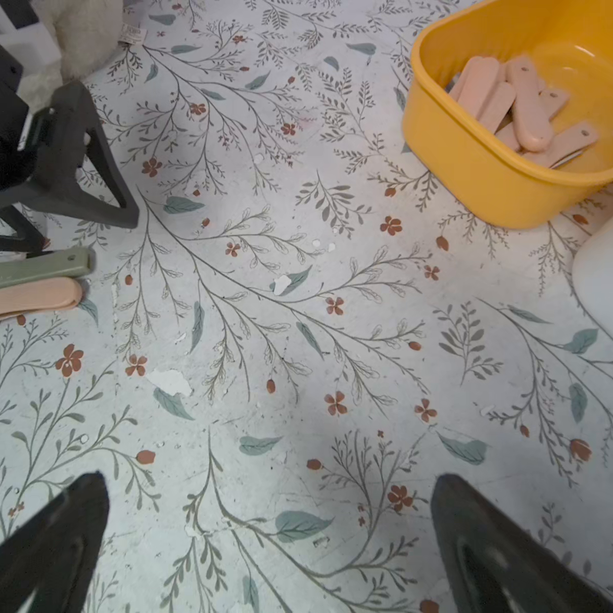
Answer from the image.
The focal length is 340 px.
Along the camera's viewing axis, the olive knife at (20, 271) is 25.1 centimeters out.
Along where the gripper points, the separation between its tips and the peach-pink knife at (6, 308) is 14.9 centimeters.
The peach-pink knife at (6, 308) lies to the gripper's left.
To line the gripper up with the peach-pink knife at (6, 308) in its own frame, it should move 18.7 centimeters to the left and 2.4 centimeters down.
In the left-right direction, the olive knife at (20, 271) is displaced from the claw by 18.4 centimeters to the left.
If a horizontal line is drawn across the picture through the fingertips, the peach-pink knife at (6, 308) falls above it.
